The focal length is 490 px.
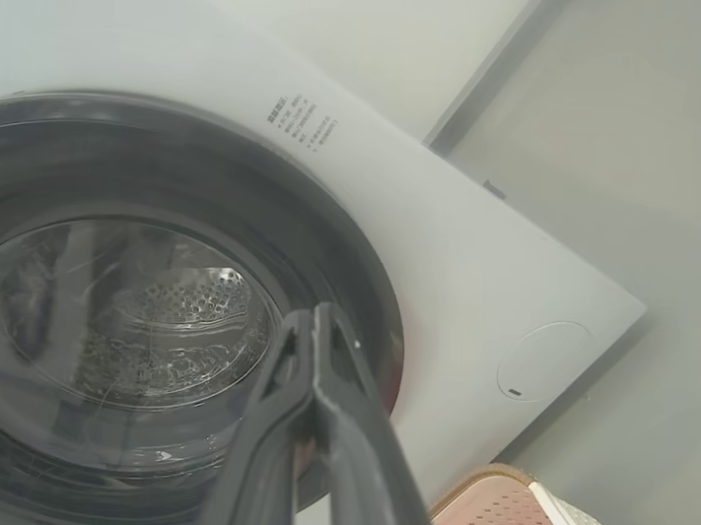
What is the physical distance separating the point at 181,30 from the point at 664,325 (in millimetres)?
537

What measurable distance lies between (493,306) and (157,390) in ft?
1.164

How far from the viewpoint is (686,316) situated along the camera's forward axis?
512mm

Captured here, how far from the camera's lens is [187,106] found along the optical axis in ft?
1.059

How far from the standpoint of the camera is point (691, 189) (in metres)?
0.550

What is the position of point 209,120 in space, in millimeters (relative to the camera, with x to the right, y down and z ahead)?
(-92, -92, 311)

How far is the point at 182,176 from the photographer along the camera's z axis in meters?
0.328

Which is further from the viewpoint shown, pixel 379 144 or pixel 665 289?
pixel 665 289

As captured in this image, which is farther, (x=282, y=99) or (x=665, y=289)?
(x=665, y=289)

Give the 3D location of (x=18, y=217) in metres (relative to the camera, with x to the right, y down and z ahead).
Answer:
(-0.246, -0.034, 0.339)

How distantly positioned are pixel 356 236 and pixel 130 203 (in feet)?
0.547

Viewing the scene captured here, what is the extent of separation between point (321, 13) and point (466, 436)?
66.1cm

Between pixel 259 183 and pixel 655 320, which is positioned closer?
pixel 259 183

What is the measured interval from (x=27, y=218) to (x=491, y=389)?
1.569 ft

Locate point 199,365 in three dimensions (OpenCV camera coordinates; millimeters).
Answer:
(-160, 109, 499)

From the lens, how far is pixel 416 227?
16.49 inches

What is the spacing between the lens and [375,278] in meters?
0.391

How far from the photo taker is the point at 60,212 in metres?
0.341

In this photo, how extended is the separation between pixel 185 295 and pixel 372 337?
0.186 meters

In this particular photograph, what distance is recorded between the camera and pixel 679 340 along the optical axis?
0.508 m

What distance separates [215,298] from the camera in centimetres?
46.7
